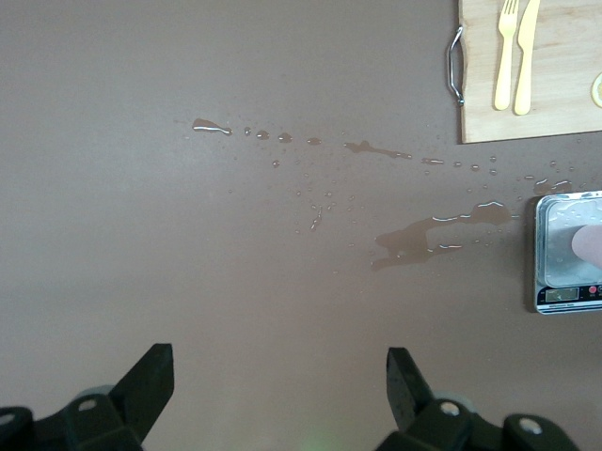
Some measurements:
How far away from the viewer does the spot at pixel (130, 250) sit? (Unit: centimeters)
63 cm
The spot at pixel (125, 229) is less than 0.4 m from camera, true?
No
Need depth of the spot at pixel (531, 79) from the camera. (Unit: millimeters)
551 mm
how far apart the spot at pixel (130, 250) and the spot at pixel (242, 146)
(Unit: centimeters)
26 cm
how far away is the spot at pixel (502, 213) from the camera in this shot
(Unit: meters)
0.61 m
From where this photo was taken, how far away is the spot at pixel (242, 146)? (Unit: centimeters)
59 cm
